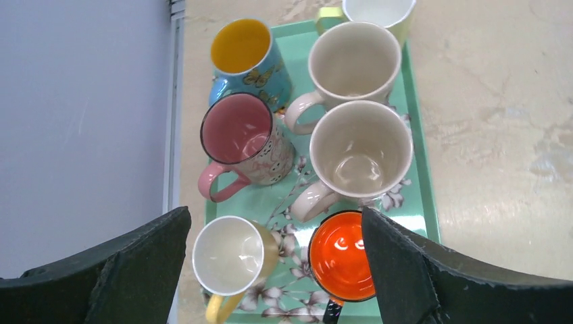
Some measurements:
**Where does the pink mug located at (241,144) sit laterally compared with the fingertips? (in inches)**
2.1 inches left

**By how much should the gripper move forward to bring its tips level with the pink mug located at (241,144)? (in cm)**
18.3 centimeters

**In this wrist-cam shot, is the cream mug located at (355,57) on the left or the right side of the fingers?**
Right

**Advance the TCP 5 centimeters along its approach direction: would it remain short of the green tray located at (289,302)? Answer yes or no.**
No

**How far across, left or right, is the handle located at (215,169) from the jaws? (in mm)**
75 millimeters left

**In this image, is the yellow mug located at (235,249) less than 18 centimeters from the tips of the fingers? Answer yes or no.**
No

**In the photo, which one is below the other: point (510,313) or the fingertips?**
Point (510,313)

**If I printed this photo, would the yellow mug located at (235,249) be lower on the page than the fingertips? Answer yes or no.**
Yes

